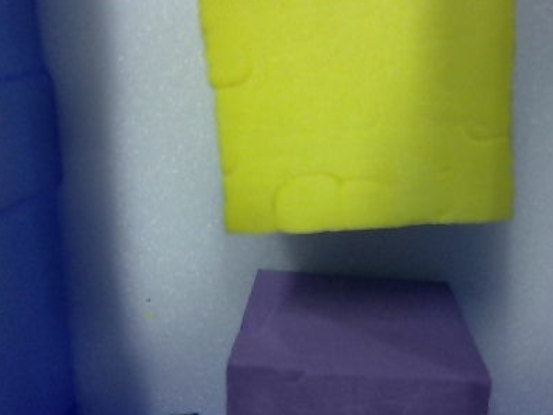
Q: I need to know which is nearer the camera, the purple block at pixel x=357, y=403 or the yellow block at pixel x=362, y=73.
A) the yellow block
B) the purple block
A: A
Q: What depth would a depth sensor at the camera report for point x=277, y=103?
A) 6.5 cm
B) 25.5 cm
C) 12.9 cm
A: C
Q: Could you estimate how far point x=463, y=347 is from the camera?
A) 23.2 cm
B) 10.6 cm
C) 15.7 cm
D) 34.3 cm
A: C
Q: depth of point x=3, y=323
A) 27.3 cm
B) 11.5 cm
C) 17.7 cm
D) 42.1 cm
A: C
